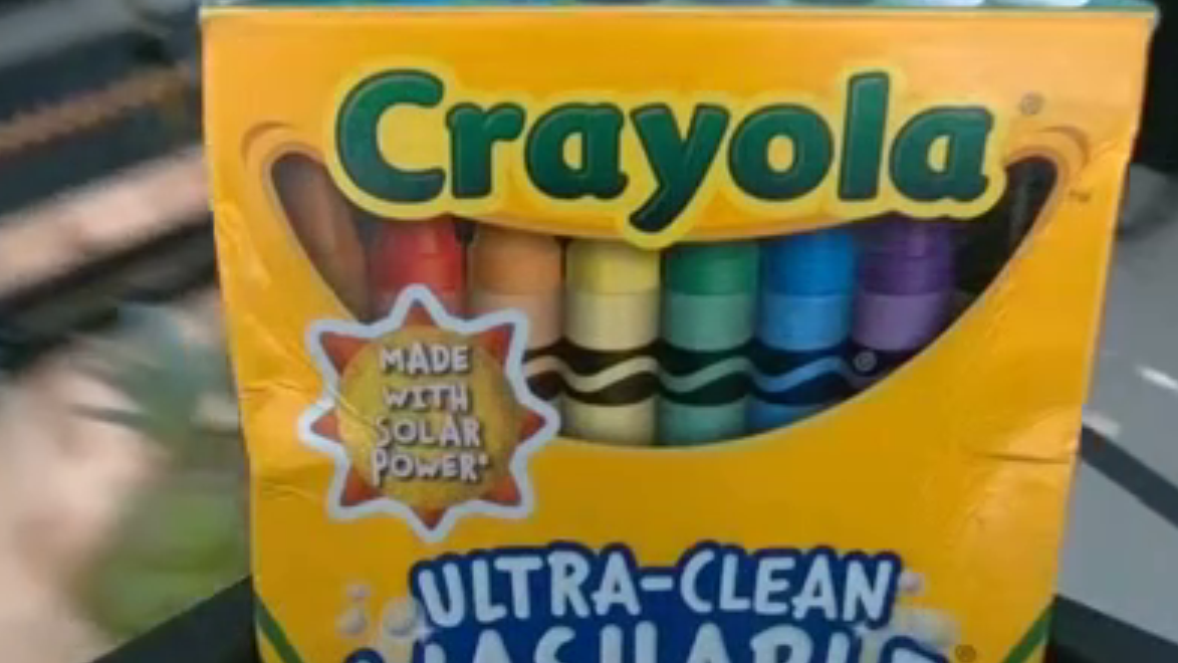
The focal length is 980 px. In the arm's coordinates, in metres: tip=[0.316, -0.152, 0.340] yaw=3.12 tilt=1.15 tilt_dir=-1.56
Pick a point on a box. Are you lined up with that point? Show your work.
Box: pixel (658, 447)
Going straight down, the gripper lands at: (637, 590)
Gap right in the image ~ 0.001 m
Gap up in the image ~ -0.013 m, after correcting for the viewing angle (in raw pixels, the point is above the landing spot)
Image right, in the arm's axes = (cos(yaw), sin(yaw)) = (cos(3.12), sin(3.12)) = (-1.000, 0.022)
Image up, in the arm's axes = (-sin(yaw), cos(yaw)) = (-0.022, -1.000)
Move = gap right * image right + gap up * image up = 0.001 * (-1.000, 0.022) + (-0.013) * (-0.022, -1.000) = (-0.001, 0.013) m
Goal = tip + move = (0.316, -0.152) + (-0.001, 0.013) = (0.315, -0.139) m
Distance to move = sqrt((-0.001)**2 + 0.013**2) = 0.013 m
Lined up (within 0.02 m)? 0.013 < 0.02, so yes
